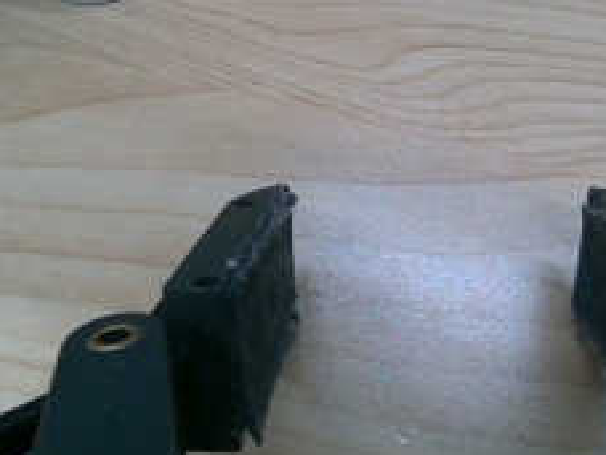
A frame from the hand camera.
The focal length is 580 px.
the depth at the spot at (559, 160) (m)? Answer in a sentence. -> The estimated depth of the spot at (559, 160) from the camera is 0.116 meters.
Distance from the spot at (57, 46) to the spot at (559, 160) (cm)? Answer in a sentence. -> The segment joining the spot at (559, 160) and the spot at (57, 46) has a length of 12.1 centimeters.
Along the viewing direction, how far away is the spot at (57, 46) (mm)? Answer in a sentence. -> The spot at (57, 46) has a depth from the camera of 148 millimeters.
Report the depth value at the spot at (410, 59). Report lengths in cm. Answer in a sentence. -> The spot at (410, 59) lies at roughly 13.4 centimeters from the camera.
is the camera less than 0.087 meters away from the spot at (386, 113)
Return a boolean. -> False
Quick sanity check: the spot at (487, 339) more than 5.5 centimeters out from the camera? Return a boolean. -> True
